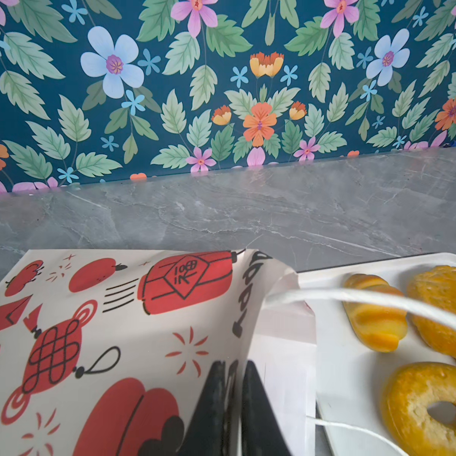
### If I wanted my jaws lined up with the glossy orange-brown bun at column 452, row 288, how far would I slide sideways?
Right: 0.277 metres

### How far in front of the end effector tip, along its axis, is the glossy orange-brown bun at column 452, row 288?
0.189 metres

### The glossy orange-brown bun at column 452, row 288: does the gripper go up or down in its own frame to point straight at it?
Down

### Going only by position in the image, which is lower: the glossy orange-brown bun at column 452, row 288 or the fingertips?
The fingertips

